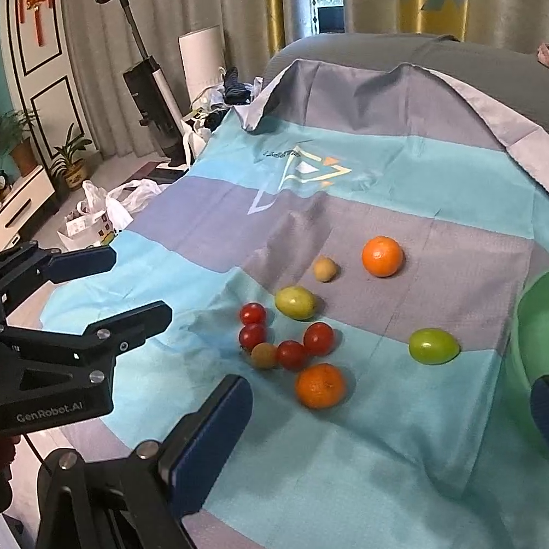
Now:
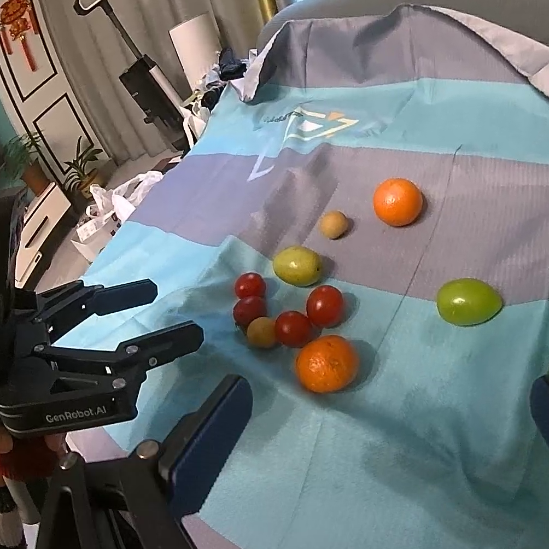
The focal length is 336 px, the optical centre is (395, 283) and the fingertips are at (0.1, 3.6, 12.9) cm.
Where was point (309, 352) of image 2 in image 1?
[309, 376]
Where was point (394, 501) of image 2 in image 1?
[374, 494]
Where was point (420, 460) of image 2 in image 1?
[394, 463]
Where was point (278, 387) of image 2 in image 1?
[278, 400]
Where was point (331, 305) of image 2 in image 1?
[324, 339]
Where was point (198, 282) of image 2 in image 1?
[207, 306]
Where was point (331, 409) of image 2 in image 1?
[324, 421]
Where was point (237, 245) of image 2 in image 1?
[242, 277]
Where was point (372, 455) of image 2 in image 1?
[356, 457]
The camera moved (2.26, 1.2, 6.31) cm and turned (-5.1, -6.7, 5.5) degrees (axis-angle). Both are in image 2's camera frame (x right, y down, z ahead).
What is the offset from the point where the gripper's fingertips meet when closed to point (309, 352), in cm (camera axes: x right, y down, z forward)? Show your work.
Same point in image 1: (309, 376)
Lens distortion: small
With the camera's turn undone = (309, 376) rotated by (5.1, 6.7, -5.5) degrees = (359, 349)
Shift in x = 359 - 309 = 50 px
Pixels from centre = 359 - 395 = -36 px
Depth = (focal length * move right - pixels from centre * move ahead) / shift = (336 * 2.26 - (-36) * 6.31) / 50 = (759.36 - (-227.16)) / 50 = 986.52 / 50 = 19.7 cm
Right of the camera ≈ -5.2 cm
Down from the camera ≈ 4.2 cm
Offset = (right, down, depth) - fingertips = (-5.2, 4.2, 19.7) - (0.1, 3.6, 12.9) = (-5.3, 0.6, 6.8) cm
Is that point where the fingertips would close? no
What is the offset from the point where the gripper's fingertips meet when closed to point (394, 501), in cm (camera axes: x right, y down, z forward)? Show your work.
Same point in image 1: (374, 494)
Lens distortion: too large to triangulate
Estimated depth ≈ 15.9 cm
Right of the camera ≈ -0.1 cm
Down from the camera ≈ 12.2 cm
Offset = (right, down, depth) - fingertips = (-0.1, 12.2, 15.9) - (0.1, 3.6, 12.9) = (-0.2, 8.6, 3.0) cm
Is that point where the fingertips would close? no
